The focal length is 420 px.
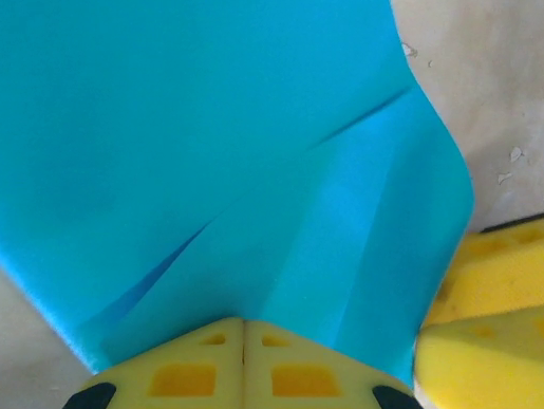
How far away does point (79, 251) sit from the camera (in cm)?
6.7

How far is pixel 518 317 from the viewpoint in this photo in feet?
0.311

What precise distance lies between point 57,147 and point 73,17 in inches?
0.76

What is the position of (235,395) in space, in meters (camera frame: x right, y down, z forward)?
(-0.006, 0.029, 0.063)

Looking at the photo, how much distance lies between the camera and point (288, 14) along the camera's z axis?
81 millimetres

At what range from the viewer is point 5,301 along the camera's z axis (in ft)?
0.208

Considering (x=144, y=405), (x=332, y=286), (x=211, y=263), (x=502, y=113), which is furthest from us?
(x=502, y=113)

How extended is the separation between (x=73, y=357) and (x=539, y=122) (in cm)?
17.8

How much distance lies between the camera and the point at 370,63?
99mm

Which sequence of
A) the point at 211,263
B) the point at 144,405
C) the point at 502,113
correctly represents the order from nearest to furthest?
the point at 144,405, the point at 211,263, the point at 502,113

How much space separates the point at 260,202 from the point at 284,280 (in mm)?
21

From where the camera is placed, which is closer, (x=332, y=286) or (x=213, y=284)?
(x=213, y=284)

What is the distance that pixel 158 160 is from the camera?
0.072 metres

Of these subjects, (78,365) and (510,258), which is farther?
(510,258)

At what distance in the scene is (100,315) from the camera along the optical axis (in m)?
0.072

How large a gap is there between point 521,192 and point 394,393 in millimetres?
139

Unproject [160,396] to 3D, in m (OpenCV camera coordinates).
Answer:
(-0.017, 0.029, 0.063)

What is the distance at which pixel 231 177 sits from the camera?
82 mm

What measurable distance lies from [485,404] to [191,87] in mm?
86

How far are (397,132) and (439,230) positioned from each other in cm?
4.2

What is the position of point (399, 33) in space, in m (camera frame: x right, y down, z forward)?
(0.032, -0.043, 0.105)

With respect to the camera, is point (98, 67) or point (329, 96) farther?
point (329, 96)

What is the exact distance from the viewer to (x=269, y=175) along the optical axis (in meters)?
0.088
